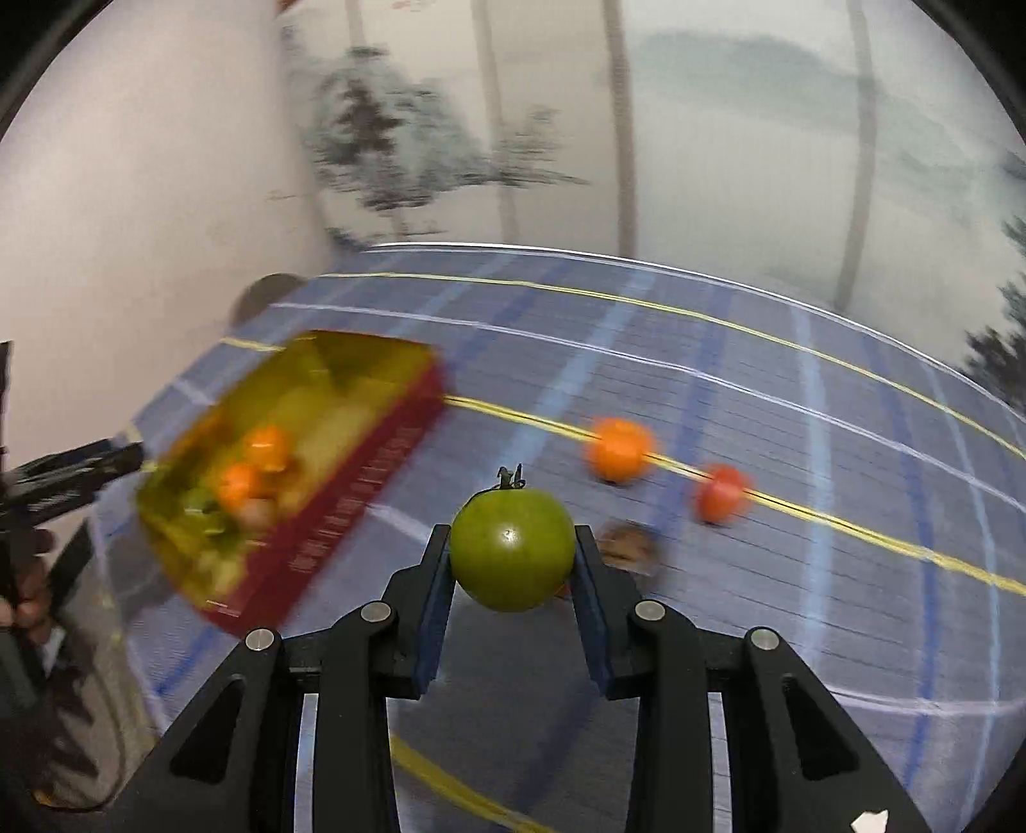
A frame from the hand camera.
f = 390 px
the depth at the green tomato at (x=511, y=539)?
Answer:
Approx. 0.096 metres.
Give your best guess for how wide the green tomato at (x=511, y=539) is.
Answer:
Approx. 0.033 metres.
